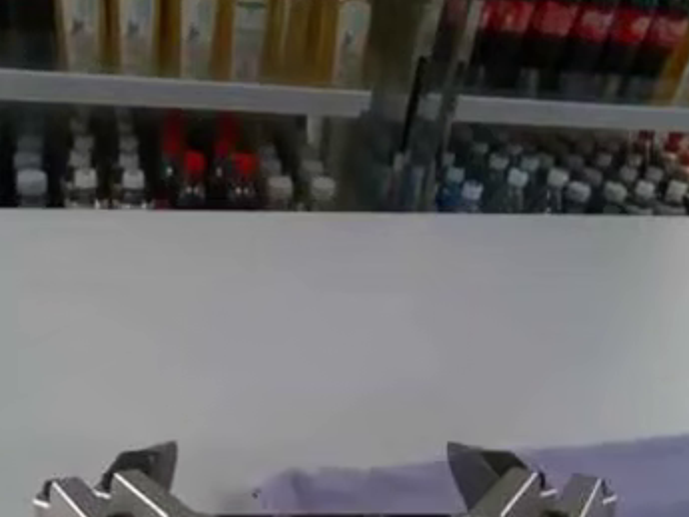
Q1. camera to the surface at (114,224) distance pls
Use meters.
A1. 0.383 meters

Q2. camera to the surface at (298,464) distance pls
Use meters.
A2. 0.256 meters

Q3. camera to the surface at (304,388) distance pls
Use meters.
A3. 0.296 meters

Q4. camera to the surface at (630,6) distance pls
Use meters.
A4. 1.074 meters

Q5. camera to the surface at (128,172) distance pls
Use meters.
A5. 0.927 meters

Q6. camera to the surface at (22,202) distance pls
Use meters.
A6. 0.878 meters

